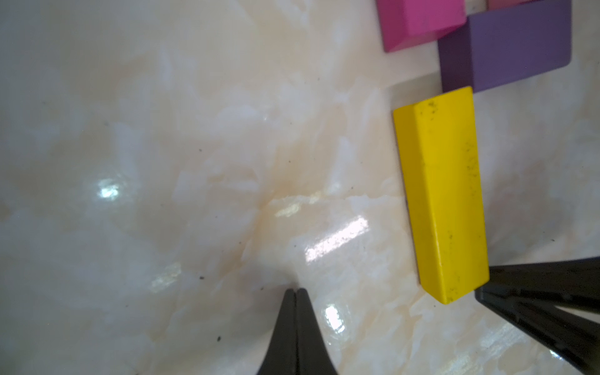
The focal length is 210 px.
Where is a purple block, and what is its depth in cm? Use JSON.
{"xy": [511, 43], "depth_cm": 9.0}
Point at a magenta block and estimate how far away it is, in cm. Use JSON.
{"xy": [415, 22], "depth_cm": 7.9}
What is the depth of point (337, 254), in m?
0.101
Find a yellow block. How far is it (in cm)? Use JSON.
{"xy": [436, 136], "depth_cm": 8.7}
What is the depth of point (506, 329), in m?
0.137
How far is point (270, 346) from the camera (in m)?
0.064
